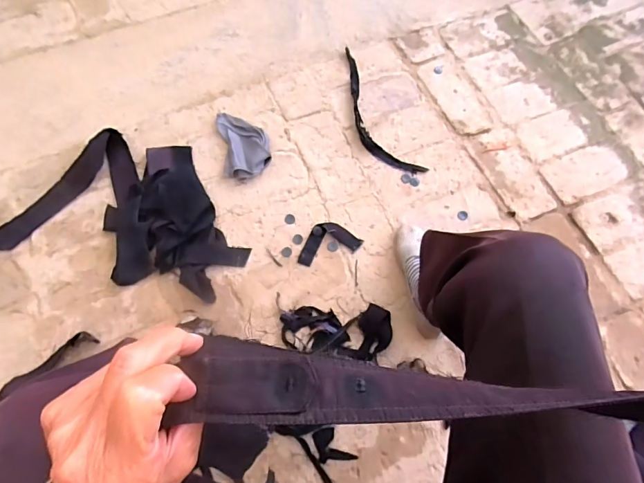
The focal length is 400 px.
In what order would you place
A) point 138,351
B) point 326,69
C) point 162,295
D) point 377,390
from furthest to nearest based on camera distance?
point 326,69, point 162,295, point 377,390, point 138,351

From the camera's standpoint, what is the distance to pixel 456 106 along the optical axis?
0.968 meters

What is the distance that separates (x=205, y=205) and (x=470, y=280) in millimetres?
616

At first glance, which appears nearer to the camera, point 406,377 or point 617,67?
point 406,377

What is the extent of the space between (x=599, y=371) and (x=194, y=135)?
0.888 metres

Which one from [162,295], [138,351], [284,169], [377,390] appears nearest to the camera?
[138,351]

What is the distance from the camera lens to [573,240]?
84.0 cm

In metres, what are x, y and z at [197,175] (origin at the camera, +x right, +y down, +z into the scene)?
(-0.275, -0.146, 0.888)

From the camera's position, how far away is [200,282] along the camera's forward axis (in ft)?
2.617

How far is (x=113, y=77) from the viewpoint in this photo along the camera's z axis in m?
0.994

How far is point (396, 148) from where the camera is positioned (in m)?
0.915

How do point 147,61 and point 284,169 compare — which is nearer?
point 284,169

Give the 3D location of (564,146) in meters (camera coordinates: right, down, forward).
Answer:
(0.570, -0.223, 0.920)

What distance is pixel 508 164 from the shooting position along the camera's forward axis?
35.64 inches

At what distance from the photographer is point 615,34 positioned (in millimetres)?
1059

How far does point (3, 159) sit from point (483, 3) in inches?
50.34

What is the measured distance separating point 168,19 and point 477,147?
0.883m

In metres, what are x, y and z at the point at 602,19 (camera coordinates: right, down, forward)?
(0.768, -0.608, 1.071)

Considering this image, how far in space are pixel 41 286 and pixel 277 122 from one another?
60.3cm

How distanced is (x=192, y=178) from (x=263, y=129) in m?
0.204

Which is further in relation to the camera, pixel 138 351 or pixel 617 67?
pixel 617 67

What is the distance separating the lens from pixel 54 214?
86.4cm

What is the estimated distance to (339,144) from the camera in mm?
924
